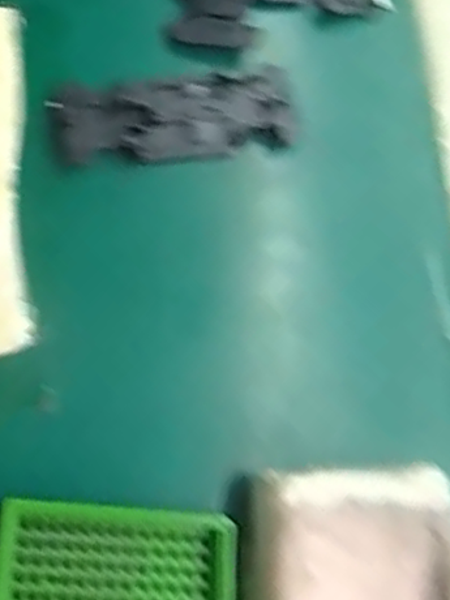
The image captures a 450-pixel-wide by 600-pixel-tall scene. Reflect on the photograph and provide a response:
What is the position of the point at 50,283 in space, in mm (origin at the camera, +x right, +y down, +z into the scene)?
(-82, -8, 357)

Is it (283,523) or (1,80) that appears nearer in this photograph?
(283,523)

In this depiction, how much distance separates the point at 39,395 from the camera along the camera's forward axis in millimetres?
347

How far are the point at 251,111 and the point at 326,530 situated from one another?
197 millimetres

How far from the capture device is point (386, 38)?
0.428 metres

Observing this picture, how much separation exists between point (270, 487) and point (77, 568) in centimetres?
8.3

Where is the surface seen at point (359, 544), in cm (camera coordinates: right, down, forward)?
(5.0, 9.2, 34.0)

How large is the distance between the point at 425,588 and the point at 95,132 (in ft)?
0.776

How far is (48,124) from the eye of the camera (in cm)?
36.6

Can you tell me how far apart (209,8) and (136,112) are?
79 millimetres

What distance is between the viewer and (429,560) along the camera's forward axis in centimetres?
34.3

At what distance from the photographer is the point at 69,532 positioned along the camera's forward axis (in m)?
0.326

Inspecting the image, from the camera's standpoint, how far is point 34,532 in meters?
0.321

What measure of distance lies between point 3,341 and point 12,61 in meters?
0.143

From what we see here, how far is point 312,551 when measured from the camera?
33.7 centimetres

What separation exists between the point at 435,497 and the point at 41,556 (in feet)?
0.529

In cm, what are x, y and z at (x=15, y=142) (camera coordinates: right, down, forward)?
(-10.4, -7.7, 36.3)

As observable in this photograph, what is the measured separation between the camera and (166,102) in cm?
38.8

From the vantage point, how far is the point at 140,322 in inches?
15.04
